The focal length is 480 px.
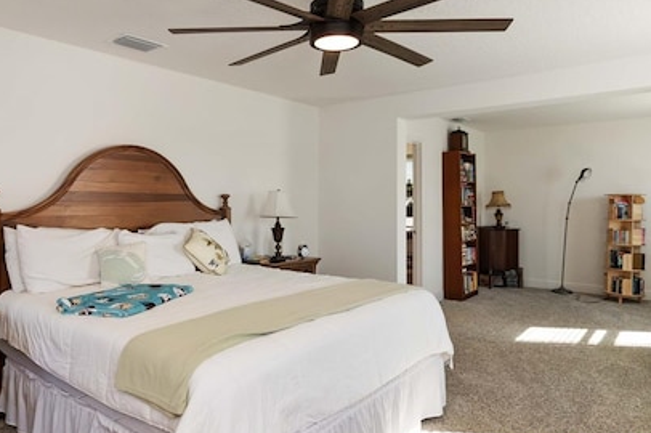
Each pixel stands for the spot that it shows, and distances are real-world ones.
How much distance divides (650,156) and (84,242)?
681cm

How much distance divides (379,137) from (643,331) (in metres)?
3.19

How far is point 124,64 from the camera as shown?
11.8ft

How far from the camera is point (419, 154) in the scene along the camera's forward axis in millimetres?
6101

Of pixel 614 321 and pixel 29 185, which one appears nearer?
pixel 29 185

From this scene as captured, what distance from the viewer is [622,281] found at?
6.43 metres

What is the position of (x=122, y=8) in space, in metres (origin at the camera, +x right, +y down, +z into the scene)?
(-1.17, -1.19, 2.67)

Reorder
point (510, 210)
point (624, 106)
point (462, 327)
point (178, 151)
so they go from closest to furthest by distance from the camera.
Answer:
point (178, 151) < point (462, 327) < point (624, 106) < point (510, 210)

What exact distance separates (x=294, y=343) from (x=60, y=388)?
1.27 m

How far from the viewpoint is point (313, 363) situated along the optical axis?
1.92m

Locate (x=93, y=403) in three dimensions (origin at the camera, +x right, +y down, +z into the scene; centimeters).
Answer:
(-103, 83, 202)

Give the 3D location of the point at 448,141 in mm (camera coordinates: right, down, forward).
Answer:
(1611, -1000, 6717)

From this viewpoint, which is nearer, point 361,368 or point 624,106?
point 361,368

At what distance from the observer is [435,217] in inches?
254

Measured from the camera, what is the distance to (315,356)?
76.1 inches

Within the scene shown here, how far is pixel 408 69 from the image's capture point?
13.3 feet

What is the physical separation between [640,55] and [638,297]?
374 centimetres

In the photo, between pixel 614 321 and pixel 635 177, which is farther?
pixel 635 177

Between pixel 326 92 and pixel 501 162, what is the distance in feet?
12.8

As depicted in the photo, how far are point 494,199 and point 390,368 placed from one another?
18.1 ft

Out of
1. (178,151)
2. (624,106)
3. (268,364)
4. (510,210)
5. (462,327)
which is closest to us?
(268,364)

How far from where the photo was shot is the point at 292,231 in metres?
5.30

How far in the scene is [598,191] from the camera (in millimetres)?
6970
